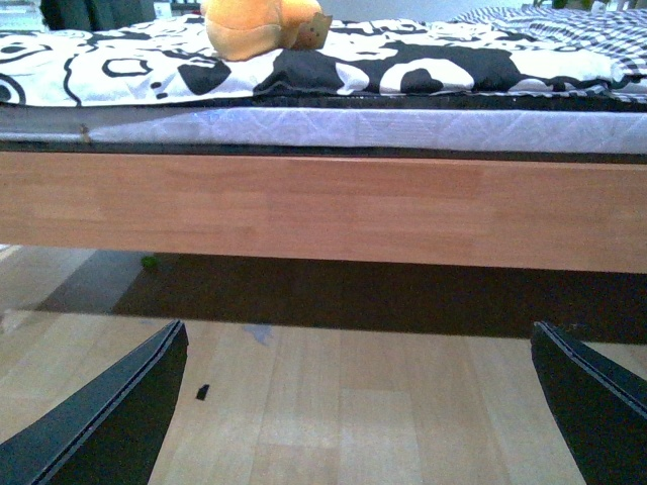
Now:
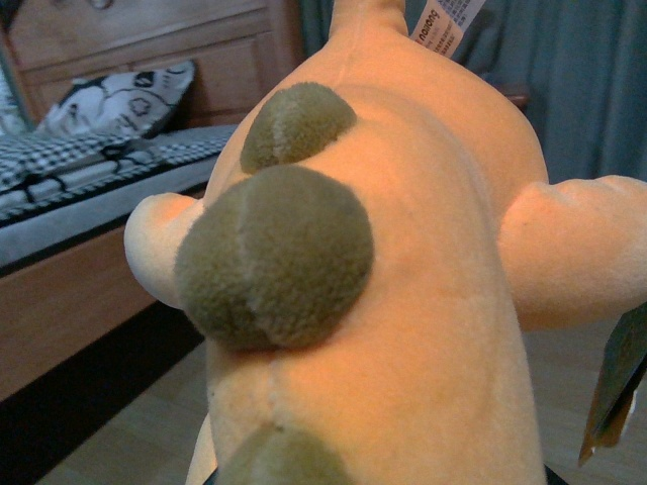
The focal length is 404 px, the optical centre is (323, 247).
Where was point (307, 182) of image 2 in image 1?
out of view
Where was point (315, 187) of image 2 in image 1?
out of view
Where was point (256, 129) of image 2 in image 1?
out of view
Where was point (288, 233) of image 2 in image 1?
out of view
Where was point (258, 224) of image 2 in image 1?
out of view
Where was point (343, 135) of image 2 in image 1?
out of view
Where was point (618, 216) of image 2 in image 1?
out of view
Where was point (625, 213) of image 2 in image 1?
out of view
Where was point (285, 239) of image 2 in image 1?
out of view
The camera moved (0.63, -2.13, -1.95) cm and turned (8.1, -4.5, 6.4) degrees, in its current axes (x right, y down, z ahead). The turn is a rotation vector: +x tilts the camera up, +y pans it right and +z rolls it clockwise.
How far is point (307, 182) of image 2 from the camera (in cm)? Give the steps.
Same point in image 1: out of view, so can't triangulate
Estimated depth ~ 6.9 cm
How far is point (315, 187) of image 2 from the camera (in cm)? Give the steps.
Same point in image 1: out of view, so can't triangulate
Estimated depth ~ 7.0 cm
